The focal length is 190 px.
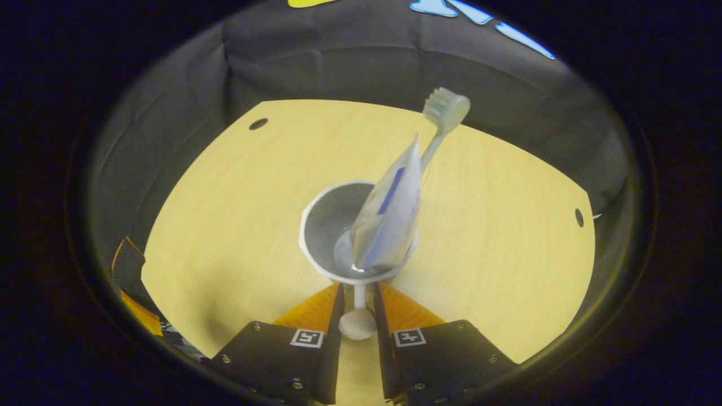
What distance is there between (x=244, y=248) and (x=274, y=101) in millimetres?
524

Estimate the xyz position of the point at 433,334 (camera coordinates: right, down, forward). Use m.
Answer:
(0.035, 0.070, 0.063)

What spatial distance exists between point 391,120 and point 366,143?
9.9cm

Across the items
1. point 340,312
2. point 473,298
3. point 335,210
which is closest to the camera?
point 340,312

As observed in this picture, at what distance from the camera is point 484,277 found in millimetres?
183

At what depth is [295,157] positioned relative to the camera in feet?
0.965

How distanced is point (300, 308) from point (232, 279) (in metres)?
0.182

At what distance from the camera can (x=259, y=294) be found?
187mm

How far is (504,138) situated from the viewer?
1.125 ft

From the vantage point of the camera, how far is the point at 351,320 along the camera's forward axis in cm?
9.5

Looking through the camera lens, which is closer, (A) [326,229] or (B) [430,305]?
(A) [326,229]

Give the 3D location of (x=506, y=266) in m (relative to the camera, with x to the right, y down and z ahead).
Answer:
(0.206, 0.093, 0.183)

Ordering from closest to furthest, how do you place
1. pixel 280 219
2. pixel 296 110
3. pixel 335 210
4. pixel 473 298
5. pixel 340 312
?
1. pixel 340 312
2. pixel 335 210
3. pixel 473 298
4. pixel 280 219
5. pixel 296 110

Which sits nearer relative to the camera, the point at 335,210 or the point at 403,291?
the point at 335,210

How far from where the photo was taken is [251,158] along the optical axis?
303mm

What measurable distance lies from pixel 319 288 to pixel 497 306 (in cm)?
24.2

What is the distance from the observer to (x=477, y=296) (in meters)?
0.172

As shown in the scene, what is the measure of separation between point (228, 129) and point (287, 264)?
495 millimetres

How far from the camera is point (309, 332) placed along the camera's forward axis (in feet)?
0.224

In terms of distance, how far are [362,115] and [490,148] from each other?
289mm

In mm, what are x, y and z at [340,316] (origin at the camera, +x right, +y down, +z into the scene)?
(-15, 82, 101)

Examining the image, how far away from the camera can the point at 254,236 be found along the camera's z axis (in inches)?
8.92

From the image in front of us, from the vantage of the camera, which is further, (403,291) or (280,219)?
(280,219)
